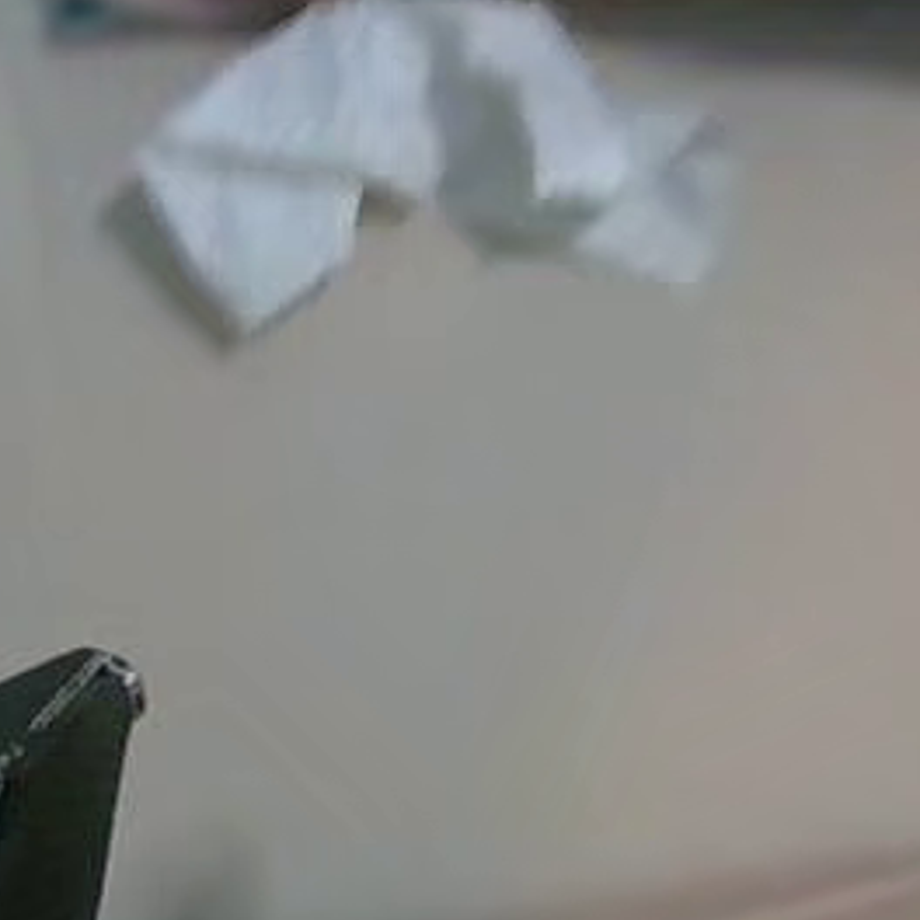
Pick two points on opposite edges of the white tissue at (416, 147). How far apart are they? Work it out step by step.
Actual span ≈ 13.5 cm
Opposite edges: (137, 176), (699, 118)
Span in the image = √((699 − 137)² + (176 − 118)²) = 565 px
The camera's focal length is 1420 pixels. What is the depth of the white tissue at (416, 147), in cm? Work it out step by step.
Distance = focal length × actual span / span in the image = 1420 × 13.5 / 565 = 33.9 cm
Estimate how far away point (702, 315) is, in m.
0.326
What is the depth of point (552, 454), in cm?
32.1
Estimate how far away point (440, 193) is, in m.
0.339
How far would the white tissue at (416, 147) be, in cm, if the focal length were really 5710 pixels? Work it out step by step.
Distance = focal length × actual span / span in the image = 5710 × 13.5 / 565 = 136.4 cm
